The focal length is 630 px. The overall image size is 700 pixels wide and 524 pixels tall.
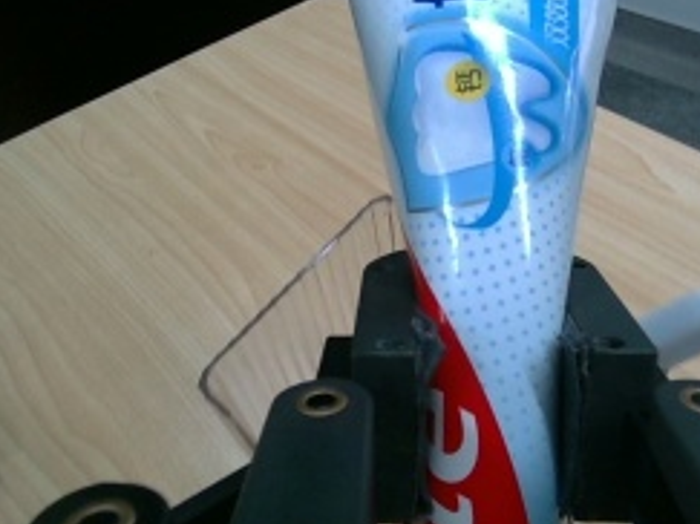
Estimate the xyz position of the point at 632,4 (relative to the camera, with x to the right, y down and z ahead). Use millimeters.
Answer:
(700, -641, 1482)

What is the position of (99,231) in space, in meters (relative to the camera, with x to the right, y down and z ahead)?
(-0.152, -0.019, 0.402)

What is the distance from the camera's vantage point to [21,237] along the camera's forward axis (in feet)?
1.342

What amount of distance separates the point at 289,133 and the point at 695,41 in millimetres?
1362

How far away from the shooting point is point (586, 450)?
0.075 metres

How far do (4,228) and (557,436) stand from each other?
418 millimetres

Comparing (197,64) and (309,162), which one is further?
(197,64)

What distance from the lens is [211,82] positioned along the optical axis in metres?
0.505

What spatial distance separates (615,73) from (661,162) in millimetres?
1245

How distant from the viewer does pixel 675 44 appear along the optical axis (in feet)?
4.742

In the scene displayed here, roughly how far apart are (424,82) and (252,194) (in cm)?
33.5

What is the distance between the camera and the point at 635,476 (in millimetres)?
73

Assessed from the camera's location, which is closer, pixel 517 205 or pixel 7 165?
pixel 517 205

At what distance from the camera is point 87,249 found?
1.289 ft

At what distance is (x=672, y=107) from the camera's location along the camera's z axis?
4.432ft

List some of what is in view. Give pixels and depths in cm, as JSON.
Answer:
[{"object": "tube", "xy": [488, 208], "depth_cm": 7.9}]

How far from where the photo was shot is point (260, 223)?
38.8 cm
